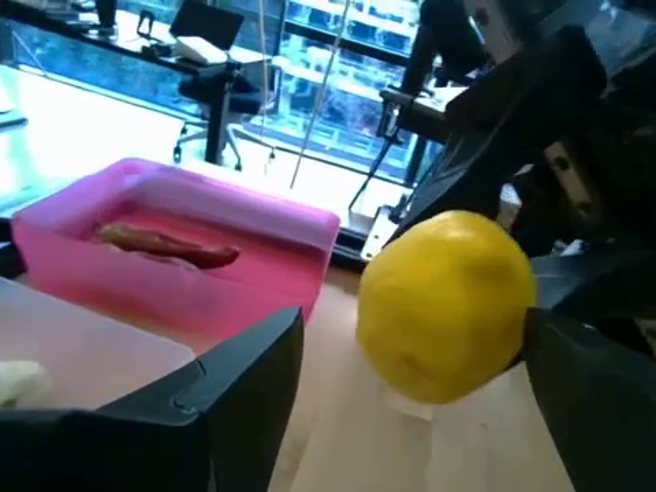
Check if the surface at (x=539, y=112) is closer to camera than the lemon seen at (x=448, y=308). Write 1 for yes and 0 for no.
0

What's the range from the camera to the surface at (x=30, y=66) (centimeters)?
It's roughly 336.8 cm from the lens.

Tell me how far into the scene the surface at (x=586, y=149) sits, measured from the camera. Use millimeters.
That's 158 mm.

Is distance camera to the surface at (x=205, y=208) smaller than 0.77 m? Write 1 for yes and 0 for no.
1

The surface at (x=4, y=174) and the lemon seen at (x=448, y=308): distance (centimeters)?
They're about 270.2 cm apart.

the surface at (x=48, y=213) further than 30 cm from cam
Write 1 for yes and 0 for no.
1

